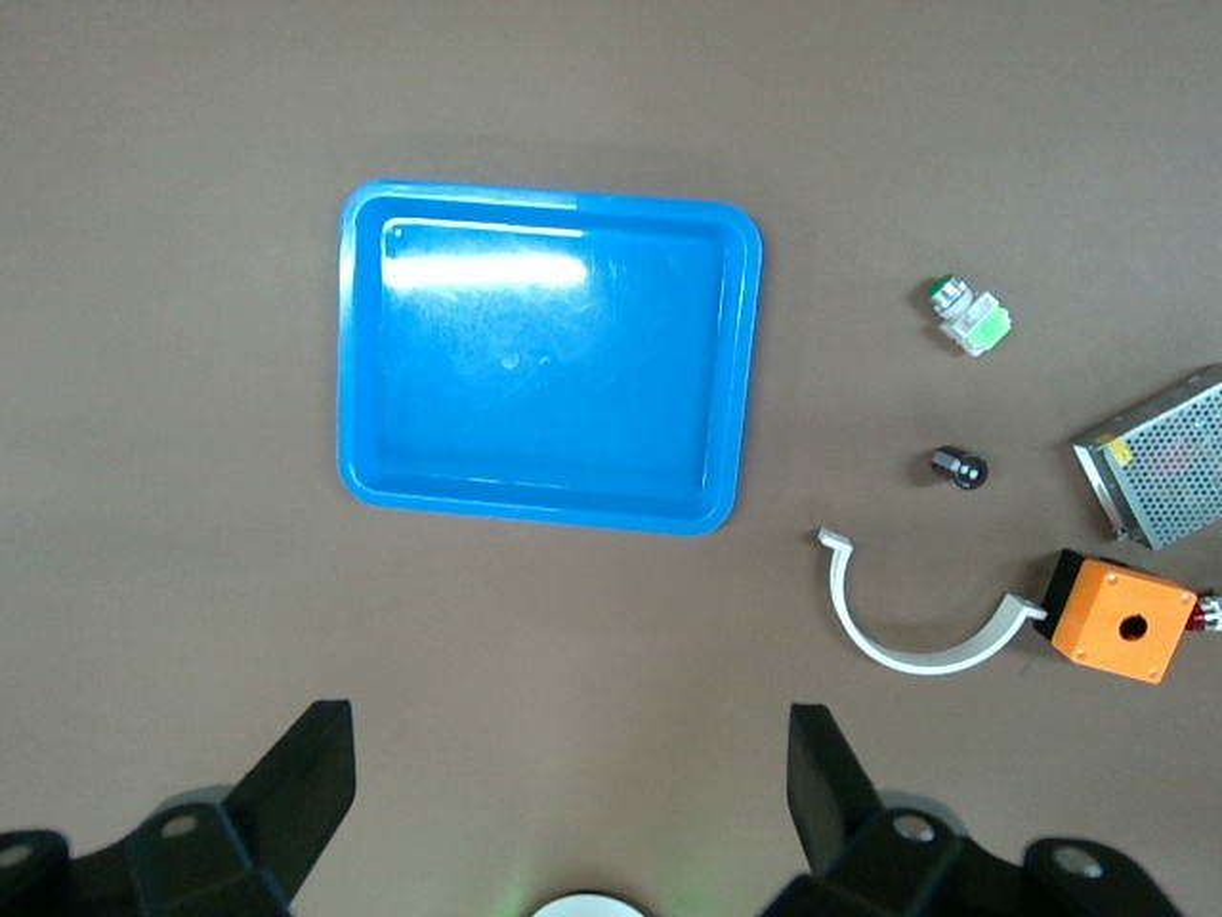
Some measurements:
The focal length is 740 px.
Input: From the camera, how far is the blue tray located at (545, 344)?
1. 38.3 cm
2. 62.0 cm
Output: 2. 62.0 cm
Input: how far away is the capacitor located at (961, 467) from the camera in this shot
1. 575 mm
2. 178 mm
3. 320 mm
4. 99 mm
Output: 1. 575 mm
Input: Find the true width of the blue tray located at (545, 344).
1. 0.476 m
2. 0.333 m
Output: 2. 0.333 m
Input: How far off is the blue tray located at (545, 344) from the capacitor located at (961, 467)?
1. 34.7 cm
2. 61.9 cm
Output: 1. 34.7 cm
